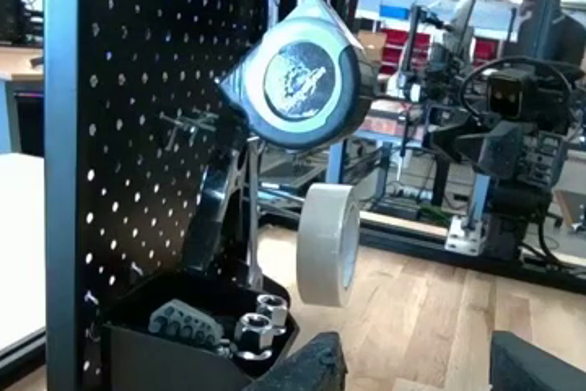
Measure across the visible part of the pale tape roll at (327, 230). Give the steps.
Physical span ≈ 10.7 cm
Edge pixels: (324, 305), (332, 185)
Span in the image = √((332 − 324)² + (305 − 185)²) = 120 px
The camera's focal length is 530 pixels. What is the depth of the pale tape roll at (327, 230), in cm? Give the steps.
Depth = focal length × physical span / span in the image = 530 × 10.7 / 120 = 47.3 cm
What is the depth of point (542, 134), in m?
0.566
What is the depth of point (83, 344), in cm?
28.0
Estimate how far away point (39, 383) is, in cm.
40.5
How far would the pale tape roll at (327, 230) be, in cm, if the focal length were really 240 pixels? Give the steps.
Depth = focal length × physical span / span in the image = 240 × 10.7 / 120 = 21.4 cm
